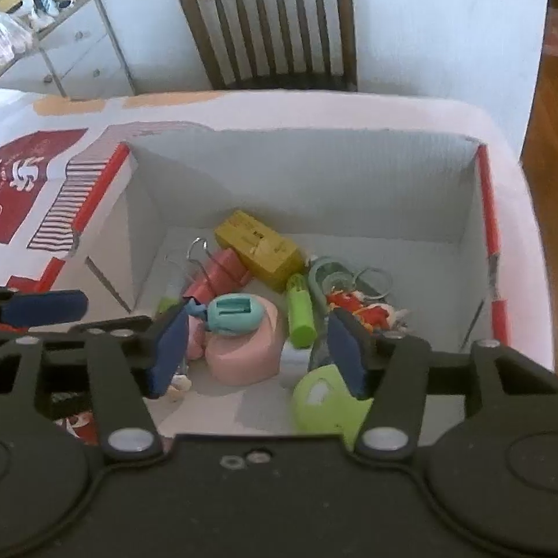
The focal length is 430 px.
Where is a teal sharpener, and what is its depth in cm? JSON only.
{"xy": [236, 313], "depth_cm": 29.6}
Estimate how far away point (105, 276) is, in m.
0.323
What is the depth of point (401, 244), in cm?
34.9
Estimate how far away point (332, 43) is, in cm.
111.8
